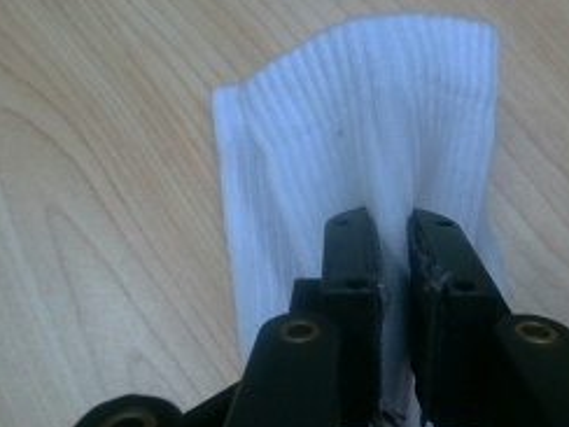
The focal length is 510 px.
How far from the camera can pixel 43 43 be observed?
0.564 ft

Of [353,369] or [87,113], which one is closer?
[353,369]

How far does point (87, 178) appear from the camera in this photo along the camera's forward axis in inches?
6.05

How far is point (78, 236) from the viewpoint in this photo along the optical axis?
0.15 metres

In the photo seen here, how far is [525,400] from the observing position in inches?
2.25

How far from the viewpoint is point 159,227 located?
0.480ft

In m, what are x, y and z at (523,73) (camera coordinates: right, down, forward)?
(0.075, -0.044, 0.153)

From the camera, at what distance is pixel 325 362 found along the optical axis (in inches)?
2.59

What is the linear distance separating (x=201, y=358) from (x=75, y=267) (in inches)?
1.73

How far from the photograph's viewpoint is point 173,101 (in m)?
0.16

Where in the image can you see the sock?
[357,127]

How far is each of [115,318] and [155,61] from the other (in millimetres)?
81

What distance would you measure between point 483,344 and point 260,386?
35 mm

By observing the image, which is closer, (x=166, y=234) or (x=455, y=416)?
(x=455, y=416)

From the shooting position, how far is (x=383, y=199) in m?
0.11

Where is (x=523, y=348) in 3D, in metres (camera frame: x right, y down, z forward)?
(0.032, 0.018, 0.065)

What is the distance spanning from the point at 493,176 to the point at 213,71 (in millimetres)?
91

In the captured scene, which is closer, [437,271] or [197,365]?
[437,271]
